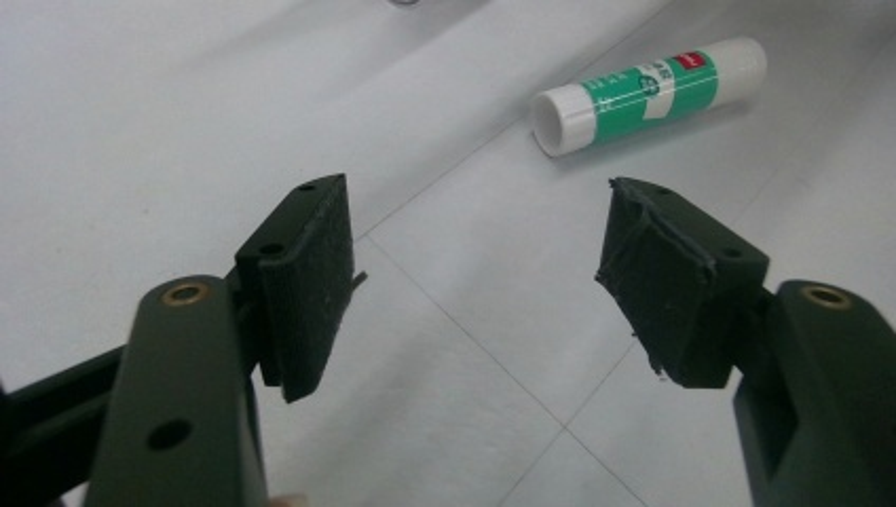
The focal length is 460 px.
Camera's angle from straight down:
29°
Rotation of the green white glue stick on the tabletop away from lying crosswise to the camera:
18°
